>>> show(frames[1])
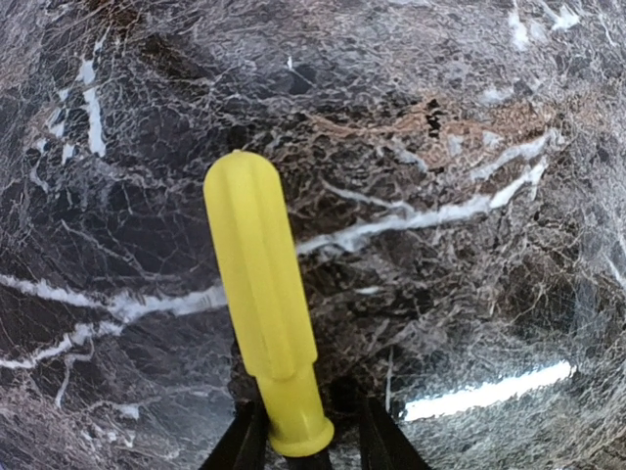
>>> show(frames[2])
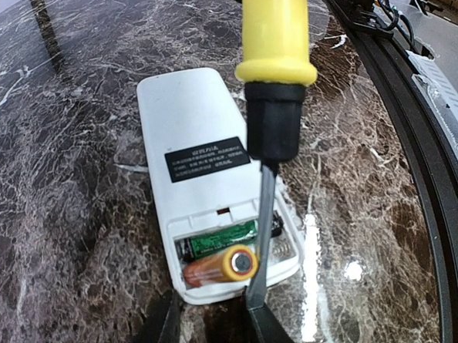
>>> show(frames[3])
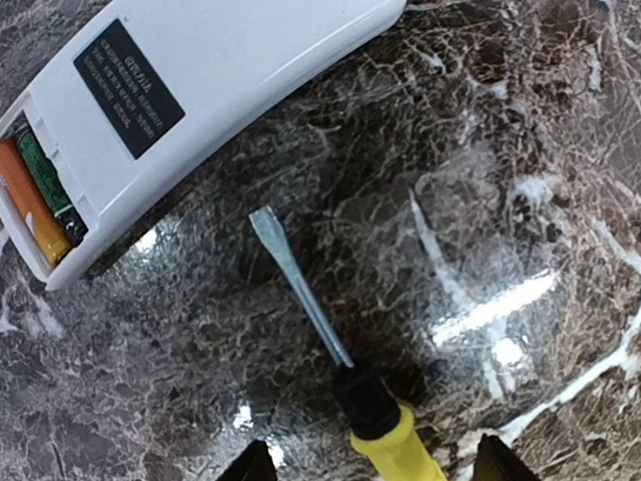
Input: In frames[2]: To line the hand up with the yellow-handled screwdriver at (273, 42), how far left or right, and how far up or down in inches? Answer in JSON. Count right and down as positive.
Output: {"right_in": 0.5, "down_in": -3.5}
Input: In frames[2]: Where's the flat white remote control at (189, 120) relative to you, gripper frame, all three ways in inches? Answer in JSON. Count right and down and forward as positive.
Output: {"right_in": -0.4, "down_in": -2.0, "forward_in": 2.7}
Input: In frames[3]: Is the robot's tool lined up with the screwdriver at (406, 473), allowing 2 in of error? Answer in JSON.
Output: {"estimate": true}
